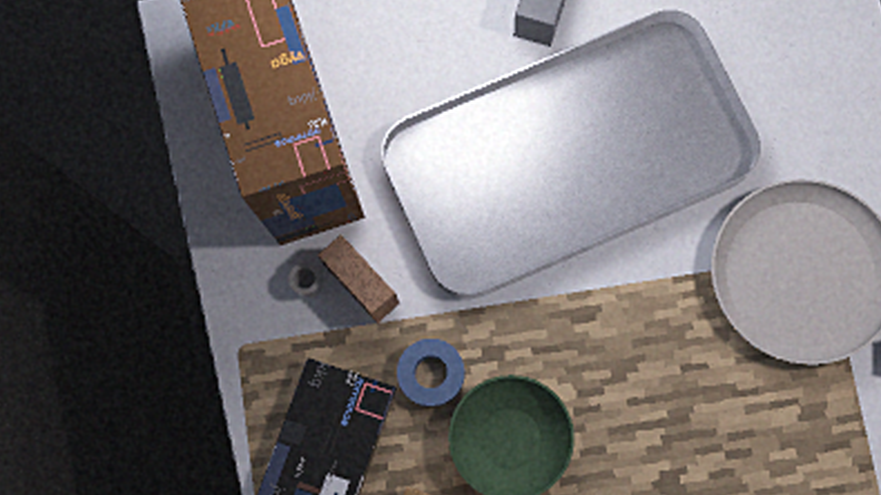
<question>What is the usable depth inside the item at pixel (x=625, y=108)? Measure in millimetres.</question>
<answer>23</answer>
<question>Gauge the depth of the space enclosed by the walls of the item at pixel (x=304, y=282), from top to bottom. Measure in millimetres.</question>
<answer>22</answer>
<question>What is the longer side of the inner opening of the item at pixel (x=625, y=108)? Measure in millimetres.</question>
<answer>348</answer>
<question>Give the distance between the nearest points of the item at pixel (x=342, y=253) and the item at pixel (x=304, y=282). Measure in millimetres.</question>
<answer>8</answer>
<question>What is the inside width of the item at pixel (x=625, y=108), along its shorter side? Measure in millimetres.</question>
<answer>189</answer>
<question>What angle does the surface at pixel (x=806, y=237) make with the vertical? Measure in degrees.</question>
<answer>90</answer>
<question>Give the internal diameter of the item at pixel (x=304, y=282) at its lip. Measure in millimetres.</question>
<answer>21</answer>
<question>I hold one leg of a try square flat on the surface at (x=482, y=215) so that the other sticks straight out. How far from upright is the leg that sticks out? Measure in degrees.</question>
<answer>0</answer>
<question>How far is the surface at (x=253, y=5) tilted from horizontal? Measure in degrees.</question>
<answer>0</answer>
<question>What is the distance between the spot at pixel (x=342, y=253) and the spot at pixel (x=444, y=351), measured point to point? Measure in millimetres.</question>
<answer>135</answer>
